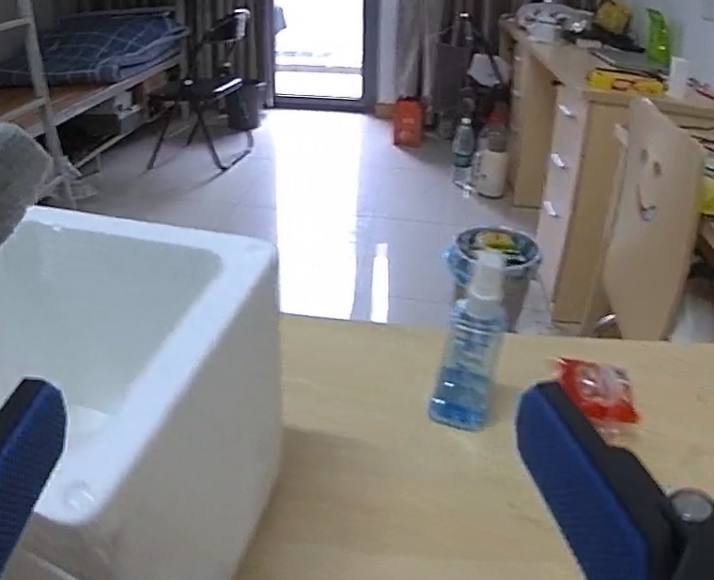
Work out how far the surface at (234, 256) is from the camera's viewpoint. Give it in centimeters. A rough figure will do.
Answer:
~26 cm
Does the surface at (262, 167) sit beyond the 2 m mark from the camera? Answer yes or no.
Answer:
yes
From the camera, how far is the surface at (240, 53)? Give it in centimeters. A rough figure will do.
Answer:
~329 cm
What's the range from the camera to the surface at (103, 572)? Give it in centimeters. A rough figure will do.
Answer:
~15 cm
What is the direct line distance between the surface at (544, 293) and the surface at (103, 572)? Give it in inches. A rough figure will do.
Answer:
~73 in
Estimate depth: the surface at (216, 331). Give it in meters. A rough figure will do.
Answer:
~0.21 m
